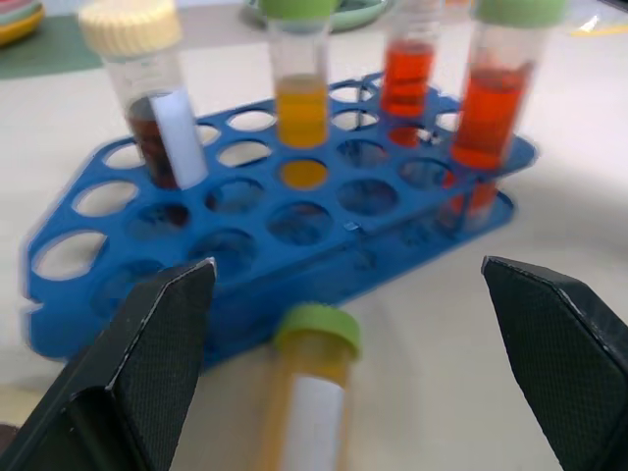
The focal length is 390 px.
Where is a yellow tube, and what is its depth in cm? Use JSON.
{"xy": [304, 439], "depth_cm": 12.2}
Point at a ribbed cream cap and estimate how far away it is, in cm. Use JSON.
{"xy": [121, 28], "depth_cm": 13.5}
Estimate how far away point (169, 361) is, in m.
0.07
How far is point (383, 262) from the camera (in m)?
0.20
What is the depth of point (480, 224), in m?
0.21
